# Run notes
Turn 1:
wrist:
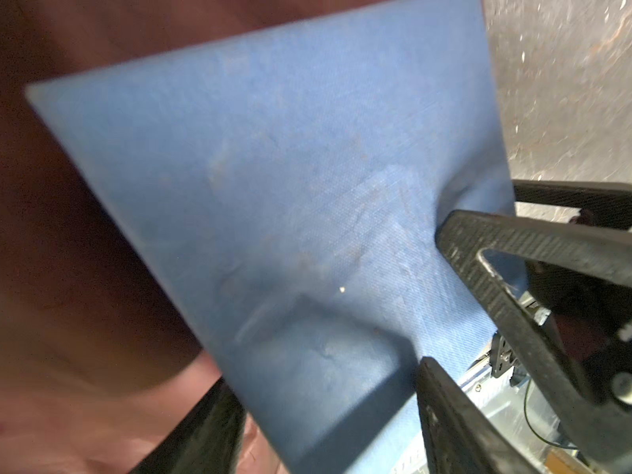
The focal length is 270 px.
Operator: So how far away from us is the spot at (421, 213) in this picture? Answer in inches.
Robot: 3.5 inches
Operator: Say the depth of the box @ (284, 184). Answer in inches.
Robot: 2.6 inches
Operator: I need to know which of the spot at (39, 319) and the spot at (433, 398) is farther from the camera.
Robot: the spot at (39, 319)
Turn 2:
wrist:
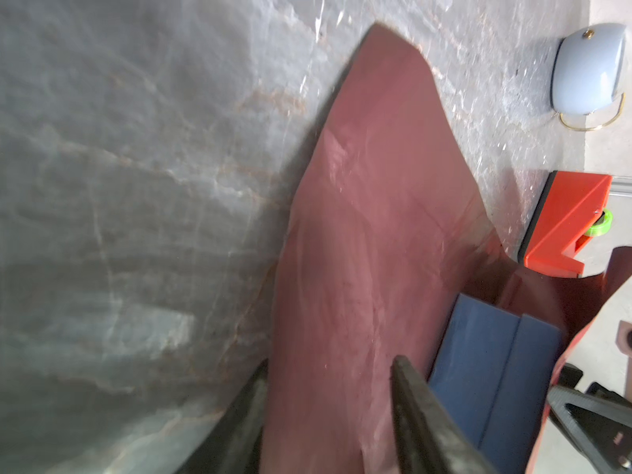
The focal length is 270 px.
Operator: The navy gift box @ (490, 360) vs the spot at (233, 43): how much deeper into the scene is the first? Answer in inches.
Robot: 4.9 inches
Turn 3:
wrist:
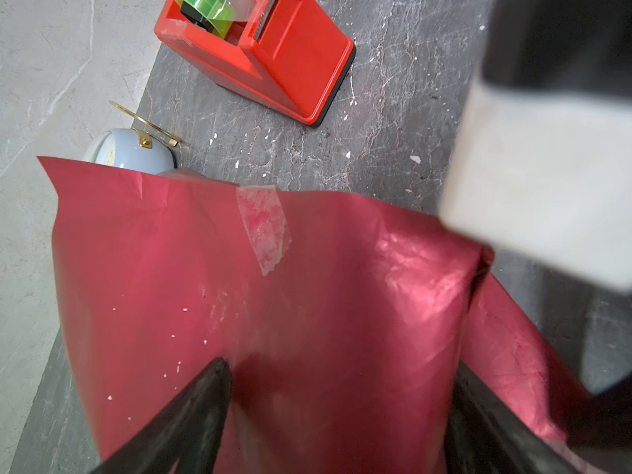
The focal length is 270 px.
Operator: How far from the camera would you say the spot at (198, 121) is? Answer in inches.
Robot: 11.4 inches
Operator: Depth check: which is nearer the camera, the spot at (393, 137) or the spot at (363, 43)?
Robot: the spot at (393, 137)
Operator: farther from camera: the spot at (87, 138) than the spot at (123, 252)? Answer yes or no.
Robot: yes
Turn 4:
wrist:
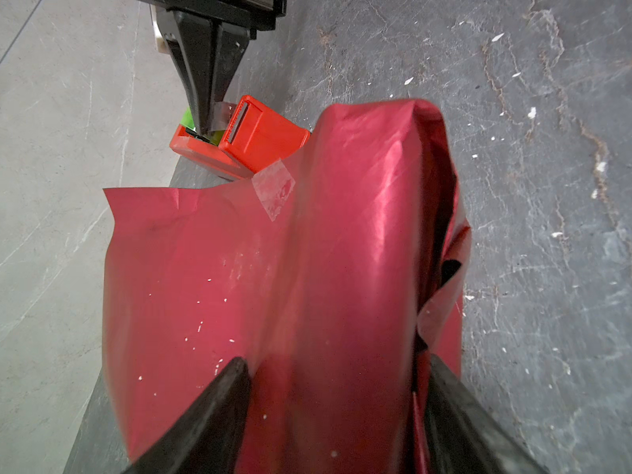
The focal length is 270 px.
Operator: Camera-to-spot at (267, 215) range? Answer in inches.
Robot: 4.8 inches
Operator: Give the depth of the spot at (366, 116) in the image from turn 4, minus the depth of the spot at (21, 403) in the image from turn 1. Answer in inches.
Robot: -2.2 inches
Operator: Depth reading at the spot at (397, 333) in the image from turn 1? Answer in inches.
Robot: 3.7 inches
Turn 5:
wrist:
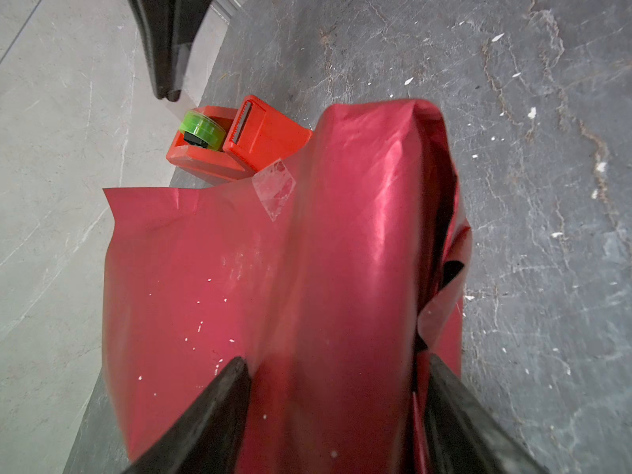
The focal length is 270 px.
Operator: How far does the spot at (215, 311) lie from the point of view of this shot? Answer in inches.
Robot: 5.1 inches
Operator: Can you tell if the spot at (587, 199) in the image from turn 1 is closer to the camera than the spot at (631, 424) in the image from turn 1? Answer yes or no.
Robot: no
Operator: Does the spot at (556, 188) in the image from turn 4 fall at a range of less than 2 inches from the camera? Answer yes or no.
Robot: no
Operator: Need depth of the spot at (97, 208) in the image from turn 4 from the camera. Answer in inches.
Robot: 17.6 inches
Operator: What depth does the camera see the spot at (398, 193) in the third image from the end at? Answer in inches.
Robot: 5.9 inches
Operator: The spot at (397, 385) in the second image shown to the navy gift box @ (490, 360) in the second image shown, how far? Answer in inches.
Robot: 7.0 inches
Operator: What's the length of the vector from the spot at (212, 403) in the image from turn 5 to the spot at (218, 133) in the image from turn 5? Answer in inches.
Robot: 8.8 inches
